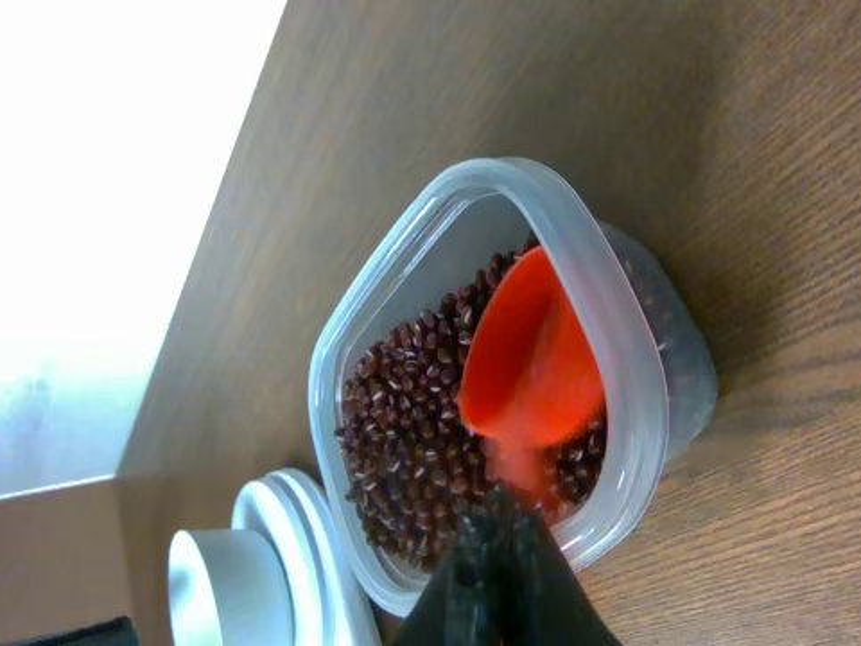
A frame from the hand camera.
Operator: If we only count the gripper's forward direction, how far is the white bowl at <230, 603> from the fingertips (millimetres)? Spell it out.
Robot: one hundred sixty-four millimetres
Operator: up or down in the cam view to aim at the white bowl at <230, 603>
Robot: down
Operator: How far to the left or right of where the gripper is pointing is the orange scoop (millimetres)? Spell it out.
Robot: right seven millimetres
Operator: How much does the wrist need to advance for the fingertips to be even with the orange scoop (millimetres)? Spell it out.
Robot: eighty-four millimetres
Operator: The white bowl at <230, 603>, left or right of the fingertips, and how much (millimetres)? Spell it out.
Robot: left one hundred sixty-three millimetres
